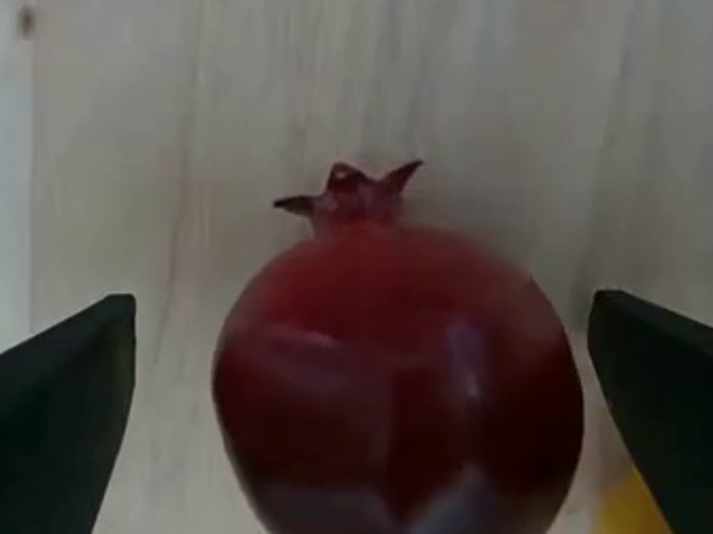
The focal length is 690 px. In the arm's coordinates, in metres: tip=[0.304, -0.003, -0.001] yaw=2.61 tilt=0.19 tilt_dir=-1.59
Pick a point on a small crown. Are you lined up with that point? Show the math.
Small crown: pixel (350, 201)
Where the gripper would land: (360, 316)
Offset right in the picture ~ -0.002 m
Offset up in the picture ~ 0.020 m
Picture right, in the arm's axes = (cos(yaw), sin(yaw)) = (cos(2.61), sin(2.61)) = (-0.862, 0.507)
Picture up, in the arm's axes = (-sin(yaw), cos(yaw)) = (-0.507, -0.862)
Move = offset right * picture right + offset up * picture up = -0.002 * (-0.862, 0.507) + 0.020 * (-0.507, -0.862) = (-0.008, -0.018) m
New position = tip + move = (0.304, -0.003) + (-0.008, -0.018) = (0.296, -0.021) m
Distance to move = sqrt((-0.008)**2 + (-0.018)**2) = 0.01970 m
Lined up (within 0.02 m)? 0.01970 < 0.02, so yes
